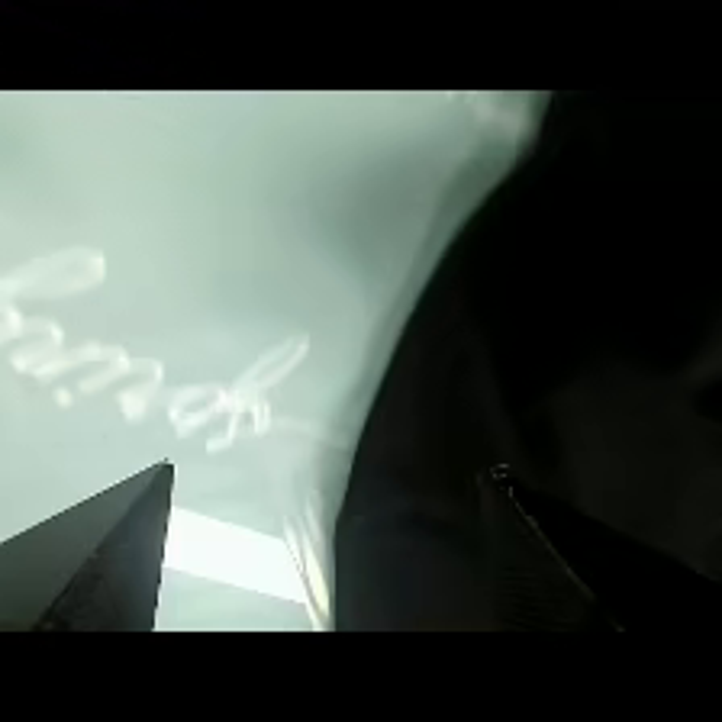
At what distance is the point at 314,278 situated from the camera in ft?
0.750

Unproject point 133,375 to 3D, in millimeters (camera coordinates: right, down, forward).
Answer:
(-58, 1, 221)

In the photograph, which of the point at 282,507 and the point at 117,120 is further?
the point at 282,507

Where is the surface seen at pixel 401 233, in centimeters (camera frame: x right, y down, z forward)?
(1.9, -4.2, 23.3)

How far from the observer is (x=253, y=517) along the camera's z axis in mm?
264

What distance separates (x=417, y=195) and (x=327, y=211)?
0.094 feet

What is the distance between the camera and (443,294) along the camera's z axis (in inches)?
9.84

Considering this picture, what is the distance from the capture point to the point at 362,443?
0.266 metres

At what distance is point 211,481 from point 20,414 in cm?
6.3

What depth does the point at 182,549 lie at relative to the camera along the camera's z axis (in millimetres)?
258

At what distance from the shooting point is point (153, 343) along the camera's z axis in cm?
21.9

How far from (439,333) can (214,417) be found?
3.10 inches

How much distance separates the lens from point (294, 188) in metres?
0.213

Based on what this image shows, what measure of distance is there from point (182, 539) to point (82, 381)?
6.9 cm

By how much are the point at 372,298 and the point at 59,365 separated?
94 millimetres

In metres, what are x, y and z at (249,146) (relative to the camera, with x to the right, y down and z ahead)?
(-0.023, -0.060, 0.203)

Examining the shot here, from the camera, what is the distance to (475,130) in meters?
0.226

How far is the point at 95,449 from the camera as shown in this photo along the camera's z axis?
0.748ft

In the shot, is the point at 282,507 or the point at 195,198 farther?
the point at 282,507
